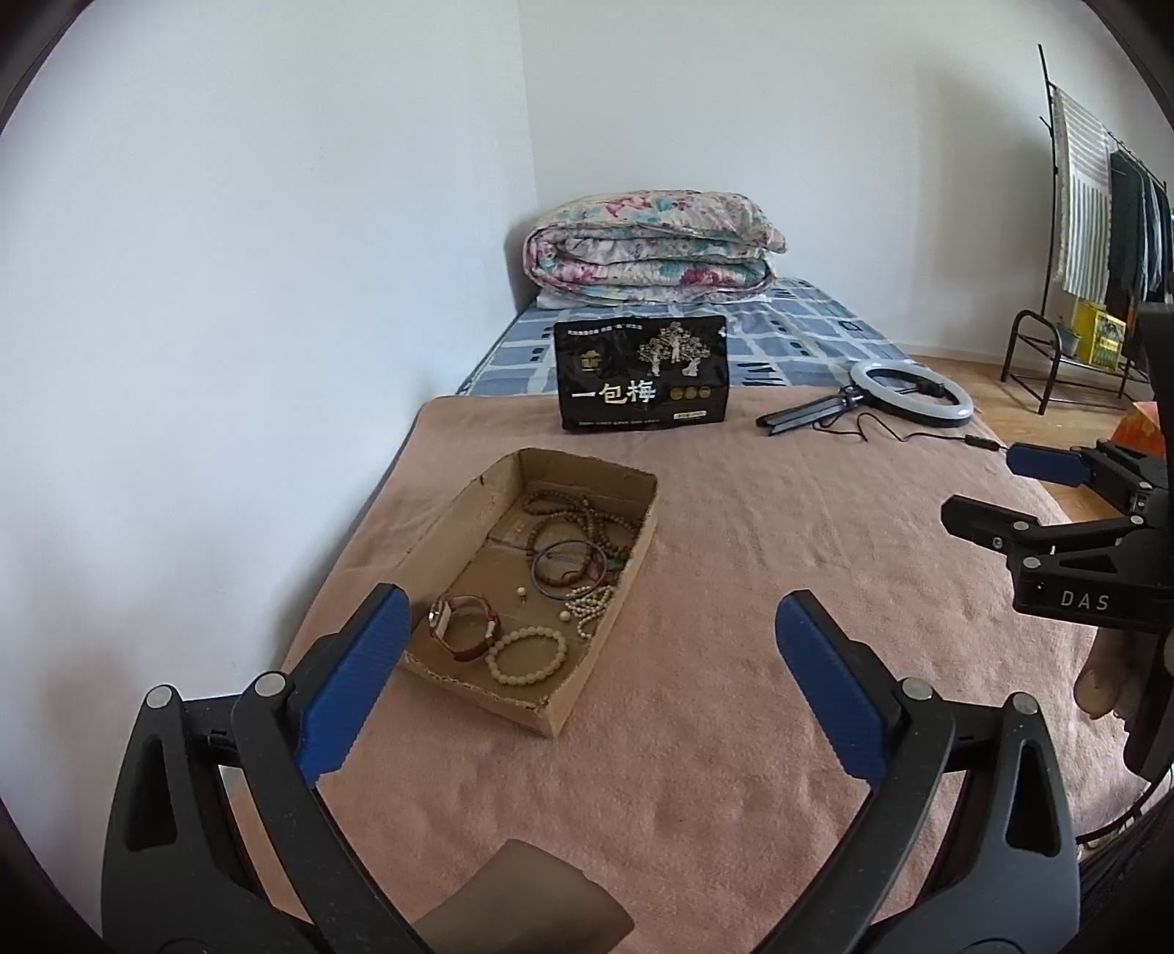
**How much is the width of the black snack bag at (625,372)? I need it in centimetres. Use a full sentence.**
The width across the black snack bag at (625,372) works out to 14.7 cm.

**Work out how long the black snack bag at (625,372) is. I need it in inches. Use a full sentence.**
Tip to tip, the black snack bag at (625,372) measures about 9.0 in.

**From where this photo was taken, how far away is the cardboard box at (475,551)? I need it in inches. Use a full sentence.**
The depth of the cardboard box at (475,551) is 17.0 in.

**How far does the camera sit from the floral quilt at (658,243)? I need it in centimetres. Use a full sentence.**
Seen from the camera, the floral quilt at (658,243) lies at a depth of 111.8 cm.

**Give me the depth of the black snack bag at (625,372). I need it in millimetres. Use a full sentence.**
The estimated depth of the black snack bag at (625,372) from the camera is 584 mm.

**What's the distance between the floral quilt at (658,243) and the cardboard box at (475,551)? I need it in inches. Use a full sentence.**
Measured in 3D, the distance from the floral quilt at (658,243) to the cardboard box at (475,551) is 40.0 in.

